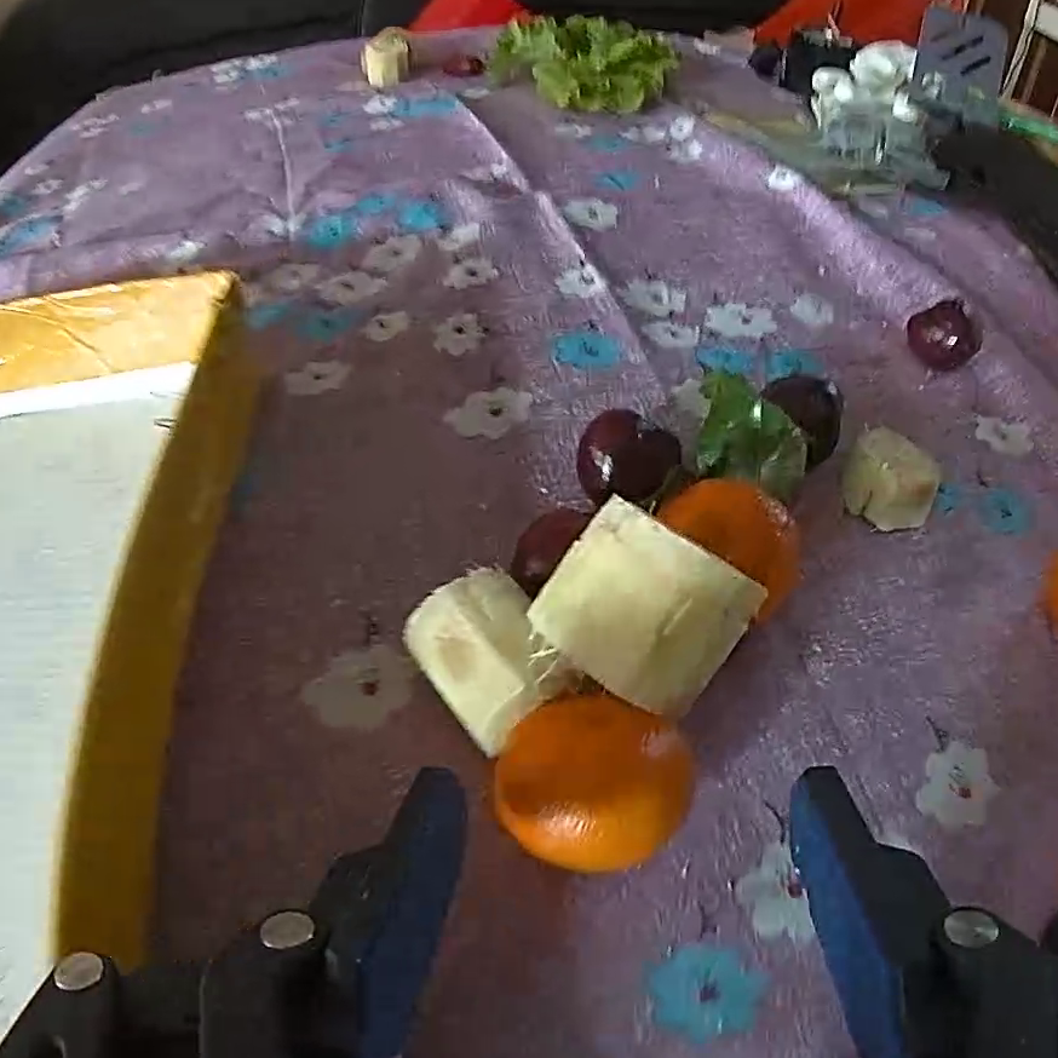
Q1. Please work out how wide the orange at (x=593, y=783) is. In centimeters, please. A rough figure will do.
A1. 4 centimeters

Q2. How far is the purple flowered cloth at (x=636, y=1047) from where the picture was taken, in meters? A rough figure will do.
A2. 0.13 meters

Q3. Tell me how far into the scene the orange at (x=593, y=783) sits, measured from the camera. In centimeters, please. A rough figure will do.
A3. 13 centimeters

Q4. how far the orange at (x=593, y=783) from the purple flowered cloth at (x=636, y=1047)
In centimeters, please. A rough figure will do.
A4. 6 centimeters

